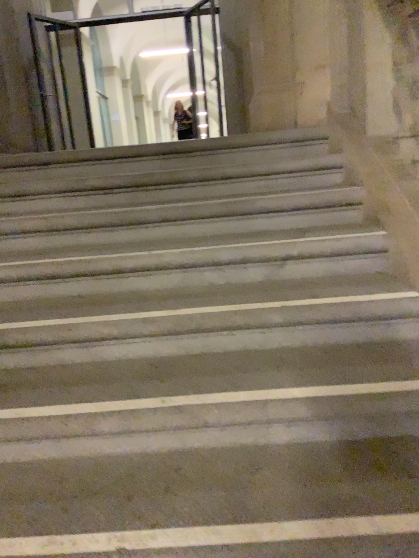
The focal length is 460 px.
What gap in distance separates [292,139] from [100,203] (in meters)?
1.14

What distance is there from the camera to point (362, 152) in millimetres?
2086

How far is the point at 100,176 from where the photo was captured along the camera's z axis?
97.3 inches

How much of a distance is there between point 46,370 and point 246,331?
0.67m

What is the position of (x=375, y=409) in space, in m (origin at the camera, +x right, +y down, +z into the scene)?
(0.45, 0.37, 1.24)

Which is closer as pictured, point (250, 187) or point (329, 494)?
point (329, 494)

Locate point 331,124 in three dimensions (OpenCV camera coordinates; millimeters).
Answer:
(639, -772, 2398)

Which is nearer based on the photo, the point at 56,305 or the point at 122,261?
the point at 56,305

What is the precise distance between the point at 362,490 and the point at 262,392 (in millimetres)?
335

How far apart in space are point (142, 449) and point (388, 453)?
668 mm

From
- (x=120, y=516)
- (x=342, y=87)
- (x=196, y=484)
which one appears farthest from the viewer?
(x=342, y=87)

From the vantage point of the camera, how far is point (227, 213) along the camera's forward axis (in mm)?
2145

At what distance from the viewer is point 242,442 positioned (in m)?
1.29

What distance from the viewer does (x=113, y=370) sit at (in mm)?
1492

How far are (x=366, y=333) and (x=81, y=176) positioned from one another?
1.70 m

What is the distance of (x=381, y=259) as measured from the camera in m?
1.81

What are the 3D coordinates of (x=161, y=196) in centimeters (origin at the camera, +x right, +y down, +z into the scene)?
(-23, -38, 227)

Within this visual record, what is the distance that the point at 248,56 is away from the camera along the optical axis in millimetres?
3090

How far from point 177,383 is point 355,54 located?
1702mm

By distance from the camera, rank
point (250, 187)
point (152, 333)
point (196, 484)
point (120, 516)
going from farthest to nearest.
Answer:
point (250, 187) > point (152, 333) > point (196, 484) > point (120, 516)

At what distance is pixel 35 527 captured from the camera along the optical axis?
3.47 ft

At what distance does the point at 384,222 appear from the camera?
1795 millimetres

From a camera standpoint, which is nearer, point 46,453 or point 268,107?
point 46,453
